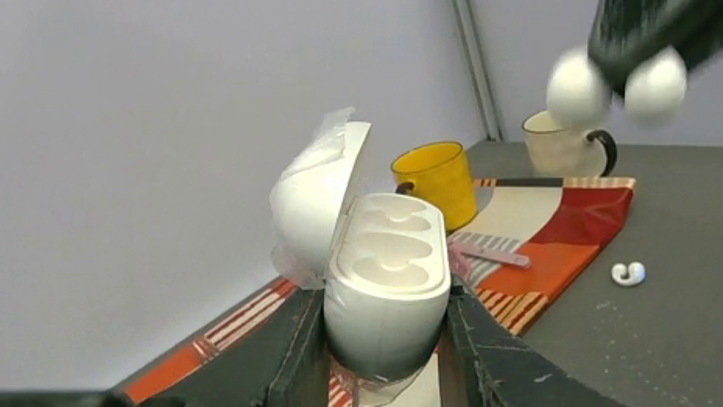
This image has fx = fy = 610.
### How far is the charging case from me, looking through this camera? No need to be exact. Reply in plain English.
About 5 inches from the camera.

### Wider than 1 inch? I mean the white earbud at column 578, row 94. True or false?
false

